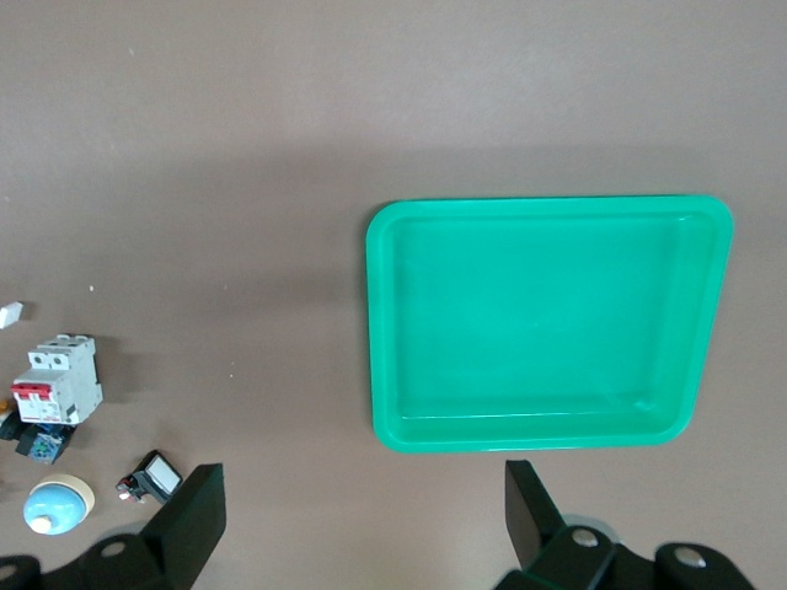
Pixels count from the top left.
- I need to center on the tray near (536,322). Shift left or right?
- Confirmed: right.
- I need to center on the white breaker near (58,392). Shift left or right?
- Confirmed: left.
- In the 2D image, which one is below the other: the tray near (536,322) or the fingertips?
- In the 2D image, the fingertips are below the tray near (536,322).
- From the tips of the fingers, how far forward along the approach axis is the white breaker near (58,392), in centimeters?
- 26.2 cm ahead.
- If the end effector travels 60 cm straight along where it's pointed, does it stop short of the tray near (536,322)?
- no
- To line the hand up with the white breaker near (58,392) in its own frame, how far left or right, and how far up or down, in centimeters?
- Move 29.4 cm to the left and 5.8 cm down.
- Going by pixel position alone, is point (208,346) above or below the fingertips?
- Point (208,346) appears above the fingertips in the camera image.
